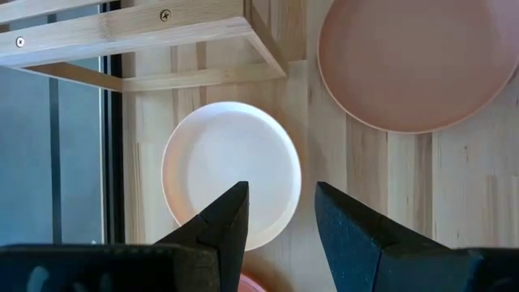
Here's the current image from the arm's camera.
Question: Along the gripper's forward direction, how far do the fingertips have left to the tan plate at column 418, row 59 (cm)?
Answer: 20.0 centimeters

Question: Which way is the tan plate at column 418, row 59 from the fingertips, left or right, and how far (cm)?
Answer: 15.9 centimeters to the right

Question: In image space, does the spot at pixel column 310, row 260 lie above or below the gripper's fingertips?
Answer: below

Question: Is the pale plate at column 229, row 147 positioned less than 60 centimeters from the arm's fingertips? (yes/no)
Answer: yes

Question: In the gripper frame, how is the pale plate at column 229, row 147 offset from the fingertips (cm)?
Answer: 5.2 centimeters to the left, 6.1 centimeters down, 22.7 centimeters forward

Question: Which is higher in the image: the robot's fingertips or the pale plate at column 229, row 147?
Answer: the pale plate at column 229, row 147

